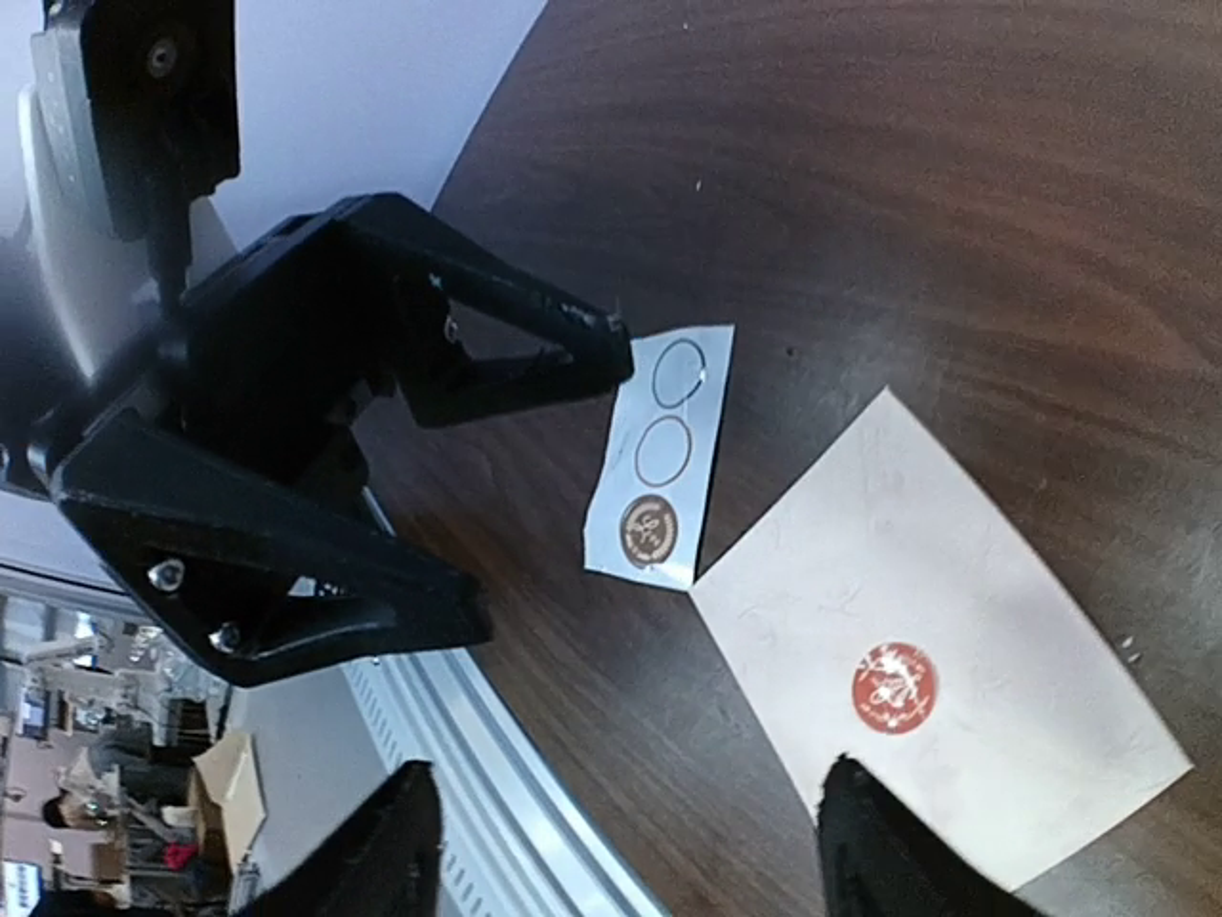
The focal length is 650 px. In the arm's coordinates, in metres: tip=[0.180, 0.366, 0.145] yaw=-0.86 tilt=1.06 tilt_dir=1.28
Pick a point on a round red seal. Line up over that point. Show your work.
Round red seal: at (892, 679)
Going straight down, the gripper lands at: (918, 741)
Error right in the image ≈ -0.007 m
Error up in the image ≈ 0.021 m
Image right, in the arm's axes = (cos(yaw), sin(yaw)) = (cos(-0.86), sin(-0.86)) = (0.652, -0.758)
Image up, in the arm's axes = (-sin(yaw), cos(yaw)) = (0.758, 0.652)
Move = error right · image right + error up · image up = -0.007 · (0.652, -0.758) + 0.021 · (0.758, 0.652) = (0.011, 0.019) m
Target = tip + move = (0.180, 0.366) + (0.011, 0.019) = (0.191, 0.385) m
Distance to move = √(0.011² + 0.019²) = 0.022 m
Lined up before the move (within 0.02 m)? 0.022 ≥ 0.02, so no
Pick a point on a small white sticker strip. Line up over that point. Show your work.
Small white sticker strip: at (652, 497)
Going straight down, the gripper lands at: (918, 741)
Error right in the image ≈ -0.105 m
Error up in the image ≈ 0.111 m
Image right, in the arm's axes = (cos(yaw), sin(yaw)) = (cos(-0.86), sin(-0.86)) = (0.652, -0.758)
Image up, in the arm's axes = (-sin(yaw), cos(yaw)) = (0.758, 0.652)
Move = error right · image right + error up · image up = -0.105 · (0.652, -0.758) + 0.111 · (0.758, 0.652) = (0.016, 0.152) m
Target = tip + move = (0.180, 0.366) + (0.016, 0.152) = (0.196, 0.518) m
Distance to move = √(0.016² + 0.152²) = 0.153 m
Lined up before the move (within 0.02 m)? 0.153 ≥ 0.02, so no
